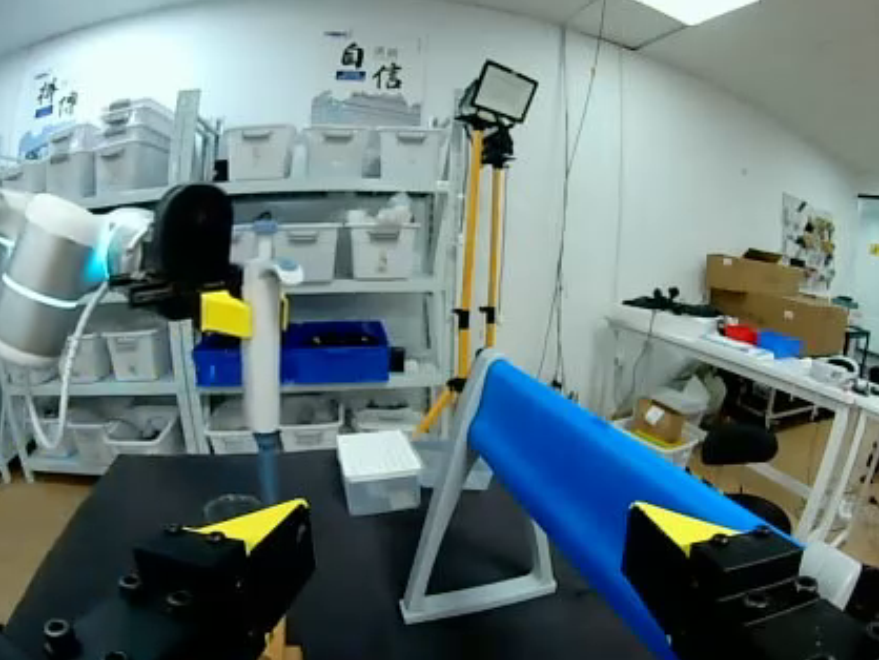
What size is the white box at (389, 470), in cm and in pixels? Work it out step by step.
Actual size ≈ 10.3 cm
Edges: (344, 477), (421, 466)
Size in the image = sqrt((421 - 344)^2 + (477 - 466)^2) = 78 px
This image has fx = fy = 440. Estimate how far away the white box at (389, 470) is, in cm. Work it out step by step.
Depth = focal length * actual size / size in the image = 440 * 10.3 / 78 = 58.1 cm
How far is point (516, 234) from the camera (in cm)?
248.2
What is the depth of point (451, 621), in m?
0.384
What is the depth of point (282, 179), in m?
1.581
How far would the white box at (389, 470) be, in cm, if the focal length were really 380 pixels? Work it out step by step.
Depth = focal length * actual size / size in the image = 380 * 10.3 / 78 = 50.2 cm
